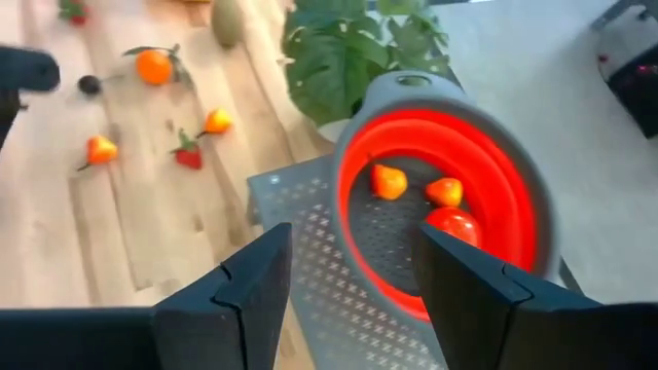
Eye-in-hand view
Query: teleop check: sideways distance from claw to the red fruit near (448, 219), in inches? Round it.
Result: 4 to the right
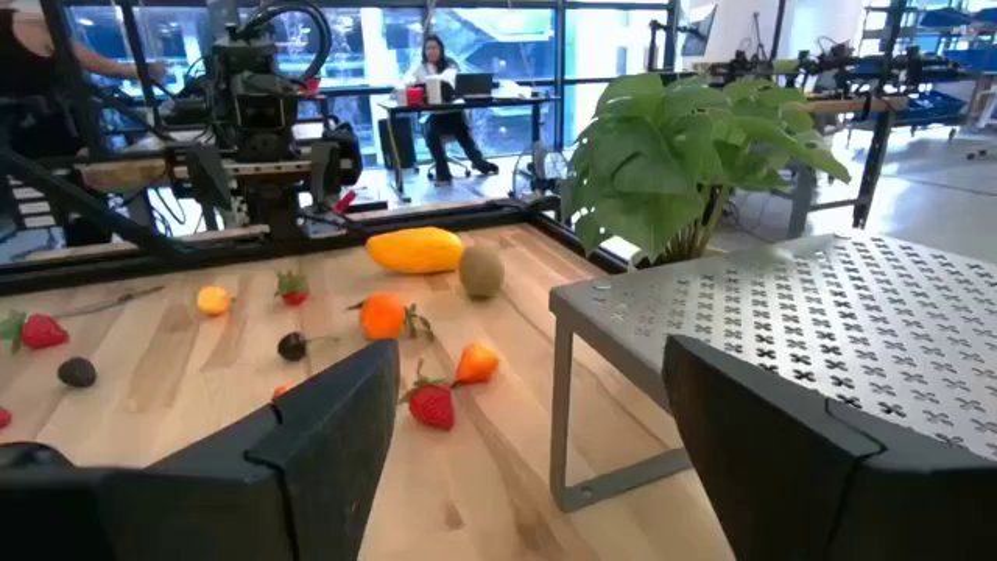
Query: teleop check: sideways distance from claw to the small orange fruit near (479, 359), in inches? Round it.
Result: 1 to the left
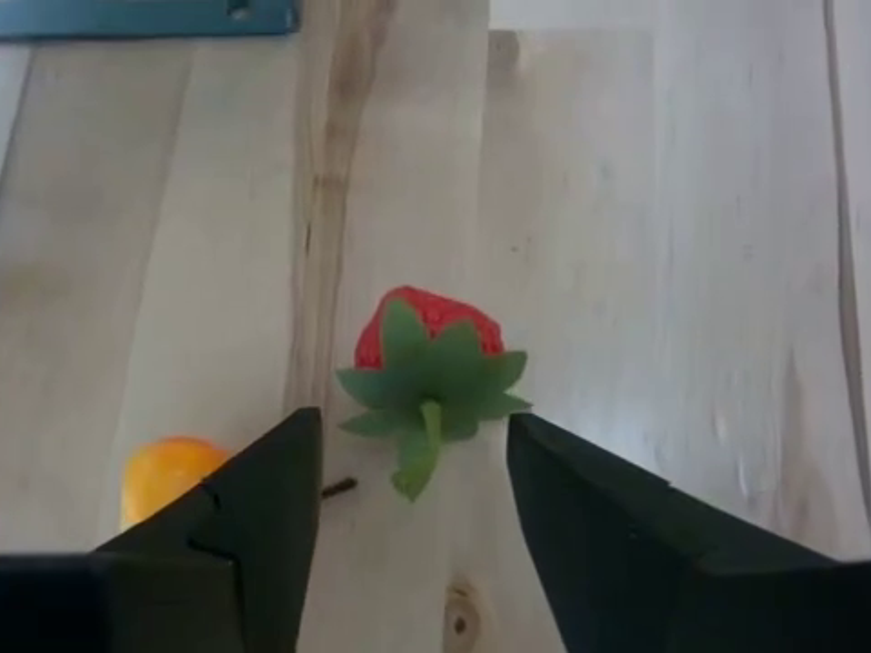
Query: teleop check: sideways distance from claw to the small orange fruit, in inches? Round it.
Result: 2 to the left
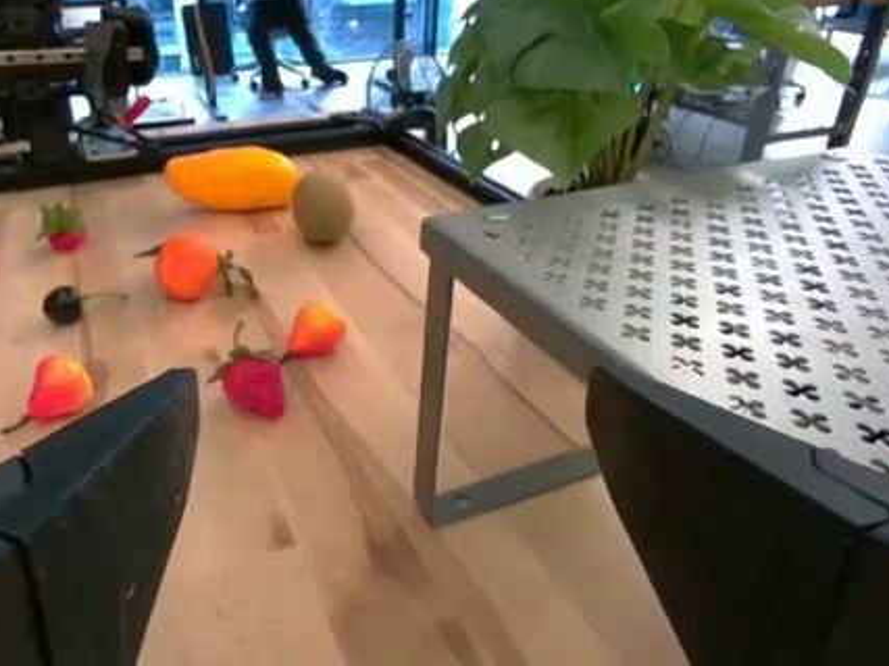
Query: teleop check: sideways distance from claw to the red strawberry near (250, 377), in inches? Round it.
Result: 2 to the left
